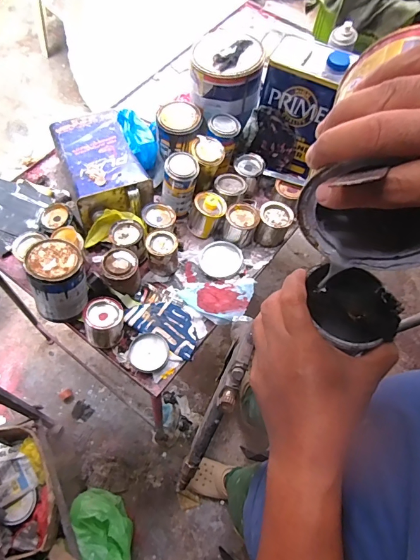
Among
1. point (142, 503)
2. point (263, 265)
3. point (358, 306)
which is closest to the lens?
point (358, 306)

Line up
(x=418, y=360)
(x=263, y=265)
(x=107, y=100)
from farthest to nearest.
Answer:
(x=107, y=100)
(x=418, y=360)
(x=263, y=265)

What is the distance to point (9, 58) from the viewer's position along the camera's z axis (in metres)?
2.070

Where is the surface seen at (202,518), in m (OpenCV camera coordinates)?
(-0.027, 0.782, 1.126)

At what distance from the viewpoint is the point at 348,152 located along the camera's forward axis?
22.5 centimetres

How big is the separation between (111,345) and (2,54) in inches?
85.68

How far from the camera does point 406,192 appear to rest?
213 mm

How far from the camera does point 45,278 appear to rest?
60.8 cm

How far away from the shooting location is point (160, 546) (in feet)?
3.508

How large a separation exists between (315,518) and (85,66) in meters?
2.162

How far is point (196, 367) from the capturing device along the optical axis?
4.475 ft

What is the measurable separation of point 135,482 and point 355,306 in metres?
1.118

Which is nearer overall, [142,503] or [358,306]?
[358,306]

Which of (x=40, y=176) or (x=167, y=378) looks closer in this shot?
(x=167, y=378)

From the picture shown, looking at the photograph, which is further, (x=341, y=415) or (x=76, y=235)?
(x=76, y=235)

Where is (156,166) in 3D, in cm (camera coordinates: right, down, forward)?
(-13.2, -26.5, 90.0)

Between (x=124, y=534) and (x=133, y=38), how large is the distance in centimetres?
227.5

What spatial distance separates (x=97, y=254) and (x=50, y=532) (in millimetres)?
751

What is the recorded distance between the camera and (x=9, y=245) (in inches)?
30.50

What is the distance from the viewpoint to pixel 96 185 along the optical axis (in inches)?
29.57

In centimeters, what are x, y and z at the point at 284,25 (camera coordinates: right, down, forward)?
(22.1, -78.1, 126.9)

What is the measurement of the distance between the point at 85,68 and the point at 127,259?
160.9cm

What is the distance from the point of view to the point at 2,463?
2.982 ft
